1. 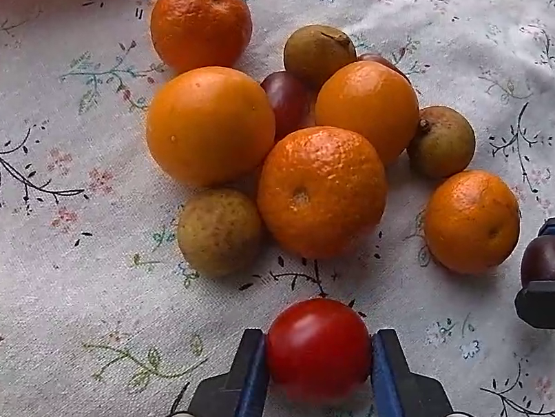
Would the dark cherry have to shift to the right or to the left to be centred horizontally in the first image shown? left
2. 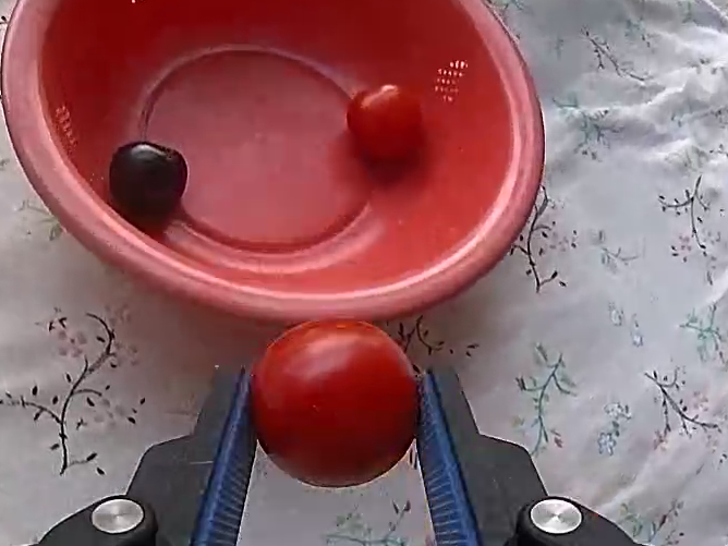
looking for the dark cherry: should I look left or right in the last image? left
